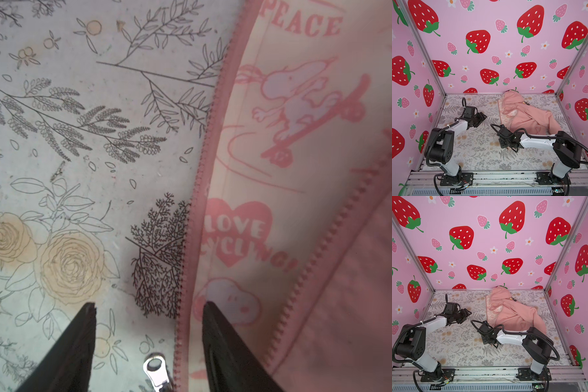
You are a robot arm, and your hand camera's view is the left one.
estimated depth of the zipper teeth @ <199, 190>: 11.7 centimetres
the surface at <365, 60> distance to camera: 11.6 centimetres
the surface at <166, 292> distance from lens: 12.0 centimetres
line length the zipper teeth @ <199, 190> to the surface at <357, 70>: 8.6 centimetres
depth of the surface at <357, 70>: 11.6 centimetres
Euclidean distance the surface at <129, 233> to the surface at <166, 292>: 3.7 centimetres
